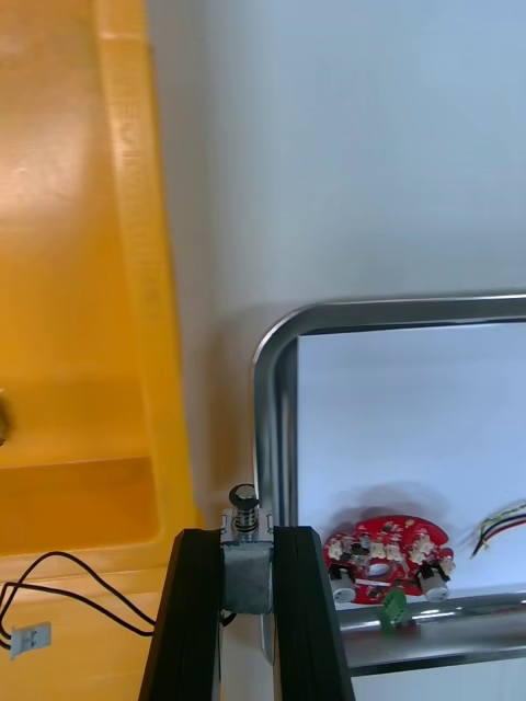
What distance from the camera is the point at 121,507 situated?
0.219 meters

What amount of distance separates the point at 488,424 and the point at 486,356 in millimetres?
47

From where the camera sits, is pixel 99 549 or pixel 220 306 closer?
pixel 99 549

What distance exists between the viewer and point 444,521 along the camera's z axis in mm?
290

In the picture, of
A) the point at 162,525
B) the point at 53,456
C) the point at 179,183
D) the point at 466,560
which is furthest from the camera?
the point at 466,560

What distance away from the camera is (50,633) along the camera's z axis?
28.8cm

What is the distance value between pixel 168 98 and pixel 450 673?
1.479 feet

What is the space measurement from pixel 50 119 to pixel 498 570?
398 mm

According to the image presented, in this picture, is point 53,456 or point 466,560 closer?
point 53,456

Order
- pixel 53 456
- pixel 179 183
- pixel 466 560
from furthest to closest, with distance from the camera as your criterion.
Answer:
pixel 466 560
pixel 53 456
pixel 179 183

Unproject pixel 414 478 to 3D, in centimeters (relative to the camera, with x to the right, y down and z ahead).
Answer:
(10.5, 8.9, 27.7)

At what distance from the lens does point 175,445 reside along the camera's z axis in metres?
0.182

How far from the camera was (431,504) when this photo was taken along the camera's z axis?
284 mm

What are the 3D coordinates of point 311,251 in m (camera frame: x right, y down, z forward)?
(0.032, -0.047, 0.231)

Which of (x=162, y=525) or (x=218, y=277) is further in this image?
(x=218, y=277)

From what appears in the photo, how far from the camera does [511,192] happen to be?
230 millimetres

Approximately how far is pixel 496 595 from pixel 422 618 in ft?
0.197

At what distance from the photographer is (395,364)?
251mm

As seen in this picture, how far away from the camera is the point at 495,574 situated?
0.309 metres

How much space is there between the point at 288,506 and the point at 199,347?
118 mm

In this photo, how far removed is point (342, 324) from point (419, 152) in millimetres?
98

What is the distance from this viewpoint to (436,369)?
0.254m

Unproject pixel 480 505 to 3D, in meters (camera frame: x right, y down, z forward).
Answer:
(0.154, 0.112, 0.288)
